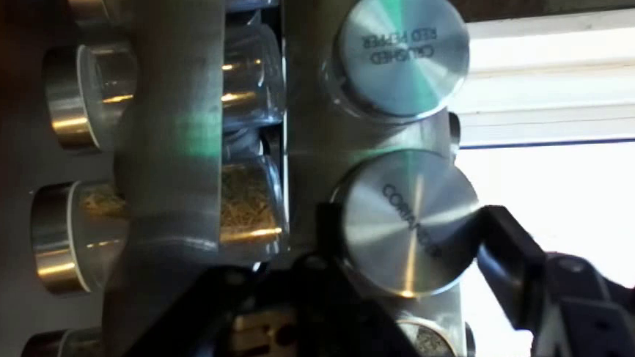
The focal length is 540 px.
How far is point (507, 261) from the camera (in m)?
0.138
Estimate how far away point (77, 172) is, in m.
0.318
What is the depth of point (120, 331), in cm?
16.9
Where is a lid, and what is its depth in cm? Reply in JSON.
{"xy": [410, 236], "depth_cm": 15.1}
